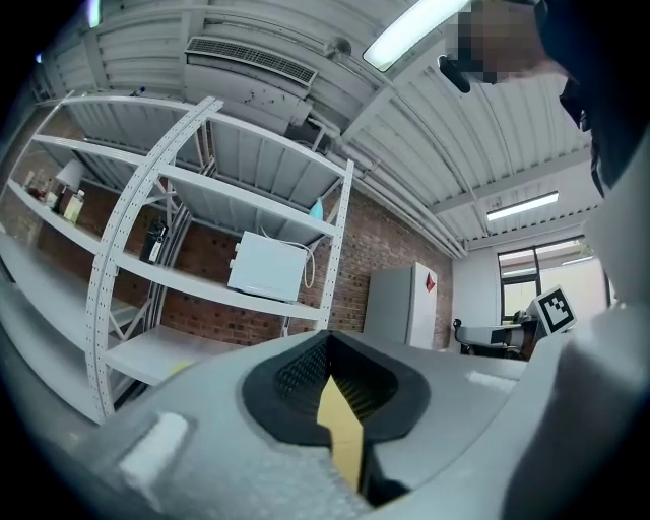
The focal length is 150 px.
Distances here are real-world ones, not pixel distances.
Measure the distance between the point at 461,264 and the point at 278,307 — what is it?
4321 millimetres

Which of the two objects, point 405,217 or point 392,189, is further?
point 405,217

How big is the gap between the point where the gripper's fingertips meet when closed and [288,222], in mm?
732

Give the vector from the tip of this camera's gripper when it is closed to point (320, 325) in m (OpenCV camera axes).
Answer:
(-0.032, 0.263, 0.537)

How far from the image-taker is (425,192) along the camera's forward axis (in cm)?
204.7

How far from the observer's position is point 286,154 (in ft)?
2.634

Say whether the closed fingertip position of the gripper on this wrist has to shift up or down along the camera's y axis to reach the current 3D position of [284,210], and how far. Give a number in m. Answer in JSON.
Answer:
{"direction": "up", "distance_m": 0.248}

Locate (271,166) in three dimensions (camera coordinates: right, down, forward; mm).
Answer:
(-361, -592, 908)

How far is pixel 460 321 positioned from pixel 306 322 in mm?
3439

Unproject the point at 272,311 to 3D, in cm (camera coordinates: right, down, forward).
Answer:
(-20.8, 22.1, 56.1)

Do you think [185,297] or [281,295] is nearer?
[281,295]

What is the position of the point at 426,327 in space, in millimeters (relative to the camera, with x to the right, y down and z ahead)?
(911, 664, 1174)

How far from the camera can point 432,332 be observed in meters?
1.233

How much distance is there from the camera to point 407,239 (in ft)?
7.459

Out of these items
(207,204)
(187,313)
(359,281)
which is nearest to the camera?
(207,204)

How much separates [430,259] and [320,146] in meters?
2.653

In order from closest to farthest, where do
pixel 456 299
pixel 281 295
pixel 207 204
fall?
pixel 281 295 < pixel 207 204 < pixel 456 299

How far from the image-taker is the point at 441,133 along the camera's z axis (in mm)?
1135

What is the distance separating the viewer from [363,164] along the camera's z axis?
1418mm

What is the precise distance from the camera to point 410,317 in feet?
3.600

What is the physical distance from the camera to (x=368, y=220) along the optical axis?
186.5 centimetres

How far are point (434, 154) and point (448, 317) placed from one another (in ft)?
10.746

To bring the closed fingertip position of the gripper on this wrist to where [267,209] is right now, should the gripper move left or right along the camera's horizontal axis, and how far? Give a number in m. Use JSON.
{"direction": "left", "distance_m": 0.256}

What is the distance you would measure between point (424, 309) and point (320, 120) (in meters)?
1.985

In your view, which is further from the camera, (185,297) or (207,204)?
(185,297)

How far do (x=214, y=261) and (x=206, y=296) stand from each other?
2.181 ft

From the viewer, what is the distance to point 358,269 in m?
1.649
